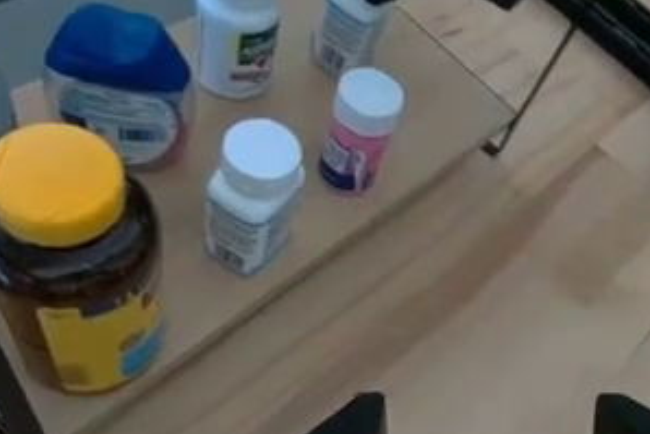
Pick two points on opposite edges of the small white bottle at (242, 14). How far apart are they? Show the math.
Actual span ≈ 4.9 cm
Opposite edges: (194, 12), (277, 17)
Apparent span = sqrt((277 - 194)^2 + (17 - 12)^2) = 83 px
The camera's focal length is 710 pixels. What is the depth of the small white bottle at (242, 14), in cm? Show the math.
Distance from the camera = focal length * actual span / apparent span = 710 * 4.9 / 83 = 41.9 cm
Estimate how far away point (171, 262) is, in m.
0.401
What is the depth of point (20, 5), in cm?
160.3
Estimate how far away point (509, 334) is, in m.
0.505
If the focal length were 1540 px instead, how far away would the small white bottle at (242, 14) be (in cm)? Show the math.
Distance from the camera = focal length * actual span / apparent span = 1540 * 4.9 / 83 = 90.9 cm
